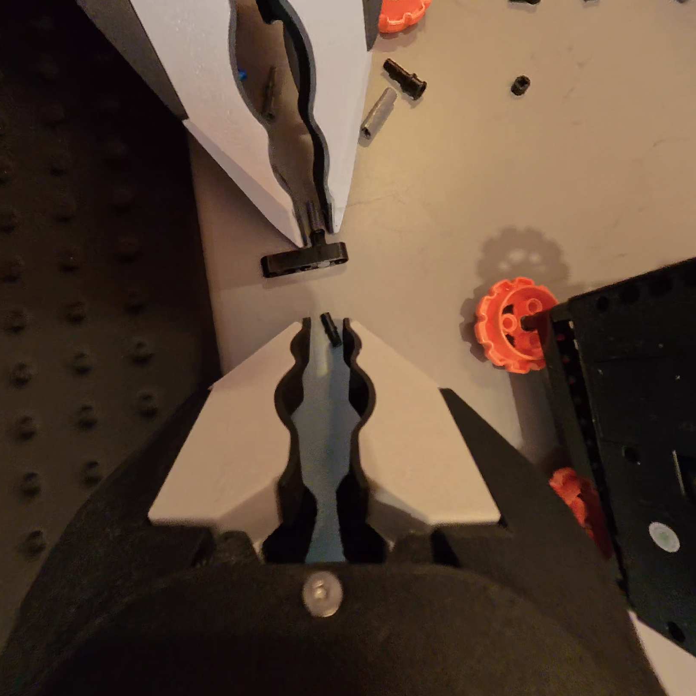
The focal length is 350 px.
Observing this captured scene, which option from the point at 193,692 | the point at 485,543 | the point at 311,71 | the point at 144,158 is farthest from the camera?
the point at 144,158

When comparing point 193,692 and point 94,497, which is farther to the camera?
point 94,497

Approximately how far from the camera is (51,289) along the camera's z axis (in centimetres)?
13.3

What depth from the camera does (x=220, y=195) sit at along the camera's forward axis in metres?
0.164

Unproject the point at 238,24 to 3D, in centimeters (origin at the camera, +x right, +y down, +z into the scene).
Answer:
(-5.6, -16.4, 17.6)

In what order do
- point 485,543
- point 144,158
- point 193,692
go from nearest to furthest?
point 193,692 → point 485,543 → point 144,158

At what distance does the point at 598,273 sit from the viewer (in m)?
0.169

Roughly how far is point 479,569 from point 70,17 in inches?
9.92

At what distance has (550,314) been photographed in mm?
133

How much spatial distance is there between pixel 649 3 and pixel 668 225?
11.8cm

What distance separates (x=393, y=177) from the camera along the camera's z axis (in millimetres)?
170

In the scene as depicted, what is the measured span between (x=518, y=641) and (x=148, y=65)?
153mm

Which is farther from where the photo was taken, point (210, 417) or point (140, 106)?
point (140, 106)

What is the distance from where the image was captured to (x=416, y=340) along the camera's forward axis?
16.0 cm

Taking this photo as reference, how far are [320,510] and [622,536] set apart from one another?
105 mm

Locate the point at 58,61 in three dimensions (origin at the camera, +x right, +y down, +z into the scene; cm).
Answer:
(-12.8, -12.6, 14.7)

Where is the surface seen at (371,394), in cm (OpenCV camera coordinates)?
(0.6, 1.3, 9.3)

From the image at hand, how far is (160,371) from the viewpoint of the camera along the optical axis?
0.133 metres

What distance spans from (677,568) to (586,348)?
0.212 feet

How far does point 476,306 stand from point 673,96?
152 mm

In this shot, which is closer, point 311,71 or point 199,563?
point 199,563

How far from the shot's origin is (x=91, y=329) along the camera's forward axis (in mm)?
132

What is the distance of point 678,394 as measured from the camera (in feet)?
0.312
